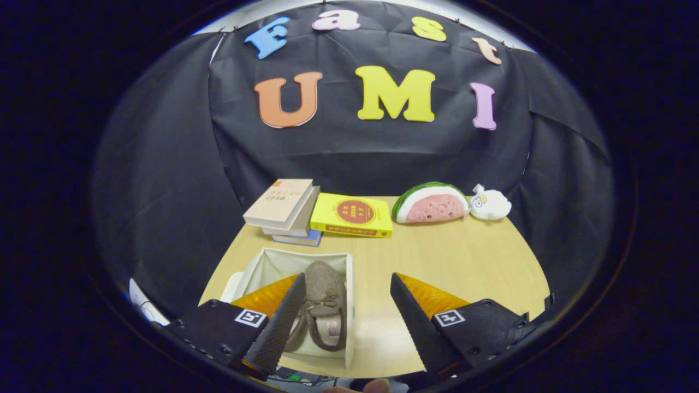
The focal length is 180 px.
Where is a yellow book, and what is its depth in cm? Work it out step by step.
Position in the image: (345, 214)
Endpoints: (313, 210), (391, 220)
Span in pixels = √((391 - 313)² + (220 - 210)²) = 79 px
Real span ≈ 25.9 cm
Distance = focal length × real span / span in pixels = 180 × 25.9 / 79 = 59.0 cm
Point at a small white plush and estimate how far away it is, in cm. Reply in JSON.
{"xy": [489, 203], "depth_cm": 55.9}
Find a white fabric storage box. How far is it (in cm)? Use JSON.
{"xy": [275, 263], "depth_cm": 32.9}
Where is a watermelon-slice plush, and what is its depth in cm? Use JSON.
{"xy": [433, 202], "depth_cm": 56.7}
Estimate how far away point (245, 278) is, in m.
0.252
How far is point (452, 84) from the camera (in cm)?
55.8
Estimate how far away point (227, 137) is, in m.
0.703
